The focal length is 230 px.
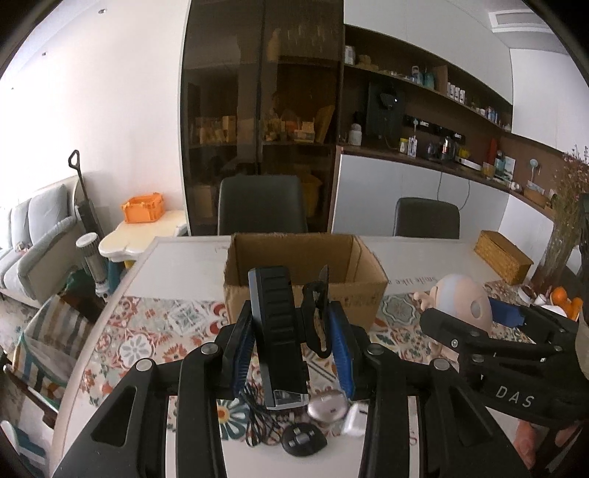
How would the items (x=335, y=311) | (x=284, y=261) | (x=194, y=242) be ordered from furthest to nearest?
1. (x=194, y=242)
2. (x=284, y=261)
3. (x=335, y=311)

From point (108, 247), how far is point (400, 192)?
69.07 inches

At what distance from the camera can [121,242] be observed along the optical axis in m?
1.10

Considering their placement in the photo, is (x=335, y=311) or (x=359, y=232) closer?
(x=335, y=311)

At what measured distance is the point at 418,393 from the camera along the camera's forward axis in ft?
0.20

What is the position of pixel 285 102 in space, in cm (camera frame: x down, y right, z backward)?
(-77.4, -3.3, -100.7)

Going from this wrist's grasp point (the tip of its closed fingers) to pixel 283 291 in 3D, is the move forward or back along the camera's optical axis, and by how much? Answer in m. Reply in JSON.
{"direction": "back", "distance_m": 0.019}

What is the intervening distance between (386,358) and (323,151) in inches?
49.98

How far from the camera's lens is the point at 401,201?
0.76m

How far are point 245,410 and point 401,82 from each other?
1.70m

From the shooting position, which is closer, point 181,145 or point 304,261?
point 304,261

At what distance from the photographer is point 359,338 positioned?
0.291 ft

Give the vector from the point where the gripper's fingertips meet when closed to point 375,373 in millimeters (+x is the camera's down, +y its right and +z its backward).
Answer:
(10, 31, 61)

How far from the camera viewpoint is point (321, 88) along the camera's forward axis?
3.166 ft

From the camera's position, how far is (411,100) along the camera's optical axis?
1.19 m

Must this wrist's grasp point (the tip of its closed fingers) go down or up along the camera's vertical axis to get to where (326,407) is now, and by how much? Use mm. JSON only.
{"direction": "down", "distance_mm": 181}

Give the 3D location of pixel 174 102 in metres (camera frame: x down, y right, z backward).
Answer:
(-1.017, -0.810, -1.154)

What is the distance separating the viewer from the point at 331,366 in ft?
1.12

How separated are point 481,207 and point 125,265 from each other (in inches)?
96.80

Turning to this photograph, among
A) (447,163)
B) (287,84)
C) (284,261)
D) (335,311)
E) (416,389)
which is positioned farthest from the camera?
(447,163)

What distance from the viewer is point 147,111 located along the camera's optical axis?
44.98 inches

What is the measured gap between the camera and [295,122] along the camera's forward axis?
3.563ft

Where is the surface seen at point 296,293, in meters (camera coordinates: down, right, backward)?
(0.055, 0.006, -0.284)

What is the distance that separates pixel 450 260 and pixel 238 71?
1.27m

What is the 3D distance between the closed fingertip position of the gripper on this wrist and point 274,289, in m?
0.03

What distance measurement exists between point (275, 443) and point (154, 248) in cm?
63.8

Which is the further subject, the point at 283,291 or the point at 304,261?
the point at 304,261
